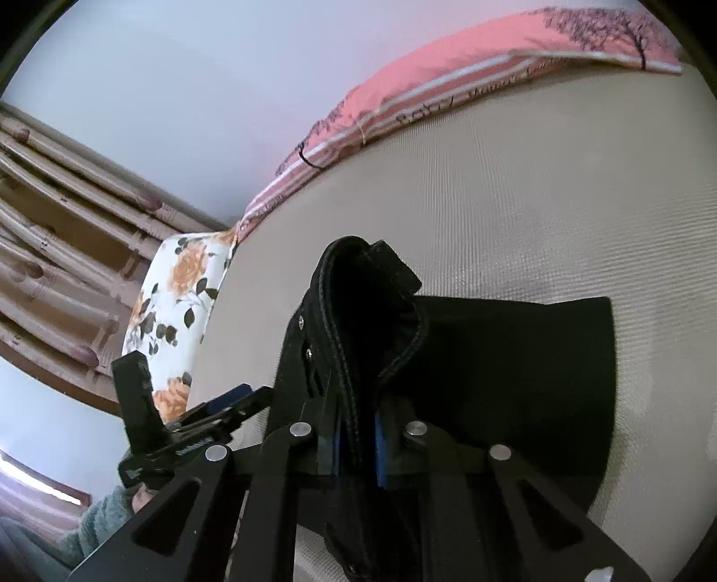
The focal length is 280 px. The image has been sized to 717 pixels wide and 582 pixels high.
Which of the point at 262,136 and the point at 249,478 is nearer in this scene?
the point at 249,478

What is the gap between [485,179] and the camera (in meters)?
0.223

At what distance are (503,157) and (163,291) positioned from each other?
2.937 feet

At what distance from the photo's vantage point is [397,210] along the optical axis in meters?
0.292

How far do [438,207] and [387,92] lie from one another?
20.0cm

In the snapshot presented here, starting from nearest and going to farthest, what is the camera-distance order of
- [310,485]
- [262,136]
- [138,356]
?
[310,485], [138,356], [262,136]

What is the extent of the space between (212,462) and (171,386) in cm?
73.4

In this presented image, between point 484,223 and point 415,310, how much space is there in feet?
0.458

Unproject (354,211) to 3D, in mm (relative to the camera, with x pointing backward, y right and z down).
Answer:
(-351, -2, -121)

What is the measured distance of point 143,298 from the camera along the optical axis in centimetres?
71.9

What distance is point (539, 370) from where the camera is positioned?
13.4 centimetres

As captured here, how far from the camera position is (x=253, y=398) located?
9.07 inches

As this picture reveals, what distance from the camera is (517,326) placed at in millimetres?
152

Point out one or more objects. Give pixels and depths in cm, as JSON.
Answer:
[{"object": "pants", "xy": [493, 358], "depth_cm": 15.8}, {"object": "floral pillow", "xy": [175, 305], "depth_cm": 68.0}]

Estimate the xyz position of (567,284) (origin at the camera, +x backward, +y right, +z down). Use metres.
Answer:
(-0.146, 0.142, -0.013)

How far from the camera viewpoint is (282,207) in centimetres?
56.3

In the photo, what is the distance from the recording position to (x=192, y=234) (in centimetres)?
79.7
